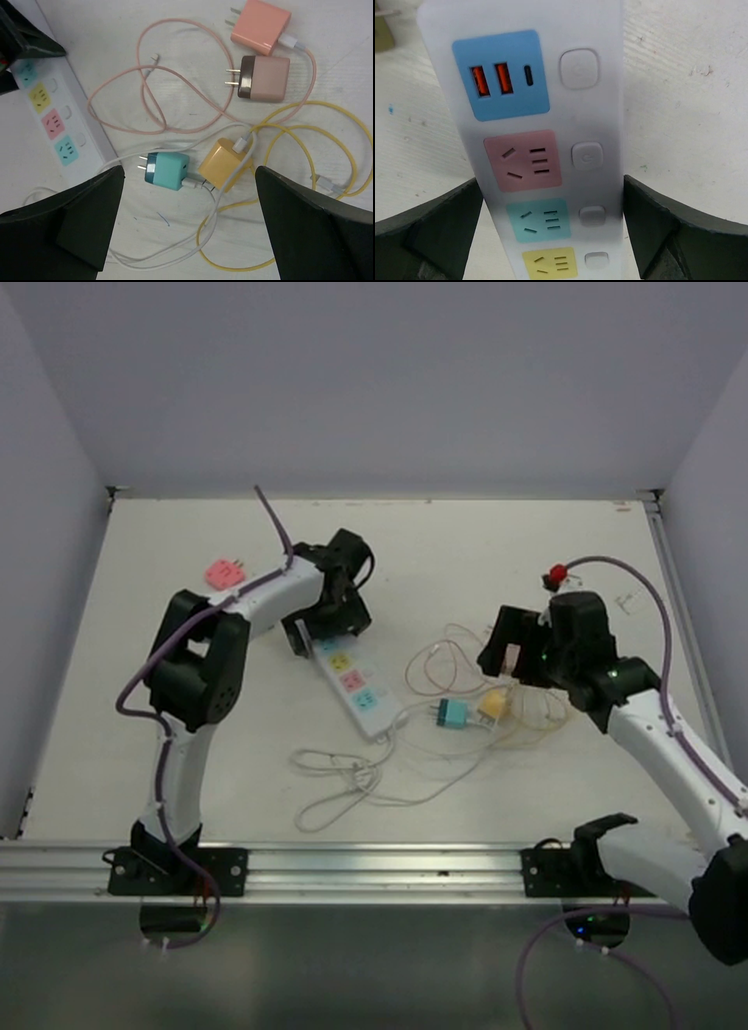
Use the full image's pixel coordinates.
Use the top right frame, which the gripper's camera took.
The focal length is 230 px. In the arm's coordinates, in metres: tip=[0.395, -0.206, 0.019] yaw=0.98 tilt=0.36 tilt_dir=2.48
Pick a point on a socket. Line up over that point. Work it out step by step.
Socket: pixel (550, 87)
Where the gripper would land: (552, 179)
Gap right in the image ≈ 0.000 m
Gap up in the image ≈ 0.068 m
Image right, in the arm's axes = (cos(yaw), sin(yaw)) = (cos(0.98), sin(0.98)) = (0.557, 0.830)
Image up, in the arm's axes = (-sin(yaw), cos(yaw)) = (-0.830, 0.557)
Move = gap right · image right + gap up · image up = 0.000 · (0.557, 0.830) + 0.068 · (-0.830, 0.557) = (-0.056, 0.038) m
New position = tip + move = (0.395, -0.206) + (-0.056, 0.038) = (0.339, -0.168) m
Length of the move = √((-0.056)² + 0.038²) = 0.068 m
Lined up already (within 0.02 m)? 0.068 ≥ 0.02, so no
